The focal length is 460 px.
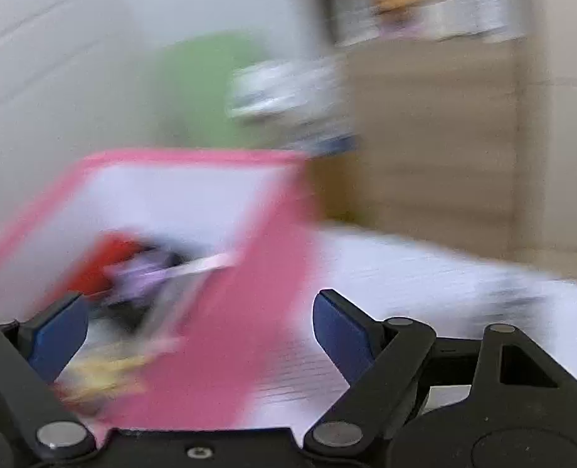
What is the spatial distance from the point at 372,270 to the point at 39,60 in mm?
1275

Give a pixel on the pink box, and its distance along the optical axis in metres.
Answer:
(243, 324), 0.276 metres

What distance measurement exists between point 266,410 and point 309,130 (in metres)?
1.118

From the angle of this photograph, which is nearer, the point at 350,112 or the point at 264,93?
the point at 350,112

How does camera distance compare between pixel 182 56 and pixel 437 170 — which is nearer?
pixel 437 170

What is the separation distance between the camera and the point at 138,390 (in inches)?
7.77

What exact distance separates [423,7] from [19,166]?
116.9 cm

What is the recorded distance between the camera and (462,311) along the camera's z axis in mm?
306

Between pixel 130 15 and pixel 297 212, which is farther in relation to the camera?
pixel 130 15

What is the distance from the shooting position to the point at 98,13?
4.367 ft

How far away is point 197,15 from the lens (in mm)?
1409

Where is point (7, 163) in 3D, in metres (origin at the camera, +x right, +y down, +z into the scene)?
(-0.806, -0.199, 1.167)

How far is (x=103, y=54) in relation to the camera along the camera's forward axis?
1388mm

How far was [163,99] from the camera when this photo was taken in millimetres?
1655

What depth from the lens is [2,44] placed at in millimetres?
1069

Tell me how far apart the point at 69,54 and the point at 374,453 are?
151.8 cm

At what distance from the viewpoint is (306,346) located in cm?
31.8

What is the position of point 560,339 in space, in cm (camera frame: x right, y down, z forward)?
(18.0, 7.0, 26.2)
